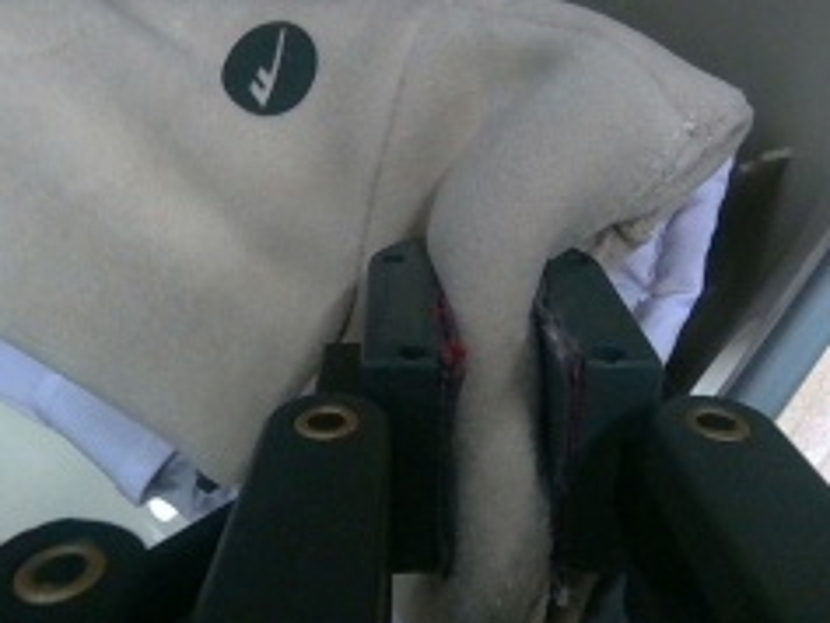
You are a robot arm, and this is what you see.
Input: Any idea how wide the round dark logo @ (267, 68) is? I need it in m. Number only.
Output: 0.016
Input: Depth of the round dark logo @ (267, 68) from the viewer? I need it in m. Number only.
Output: 0.123
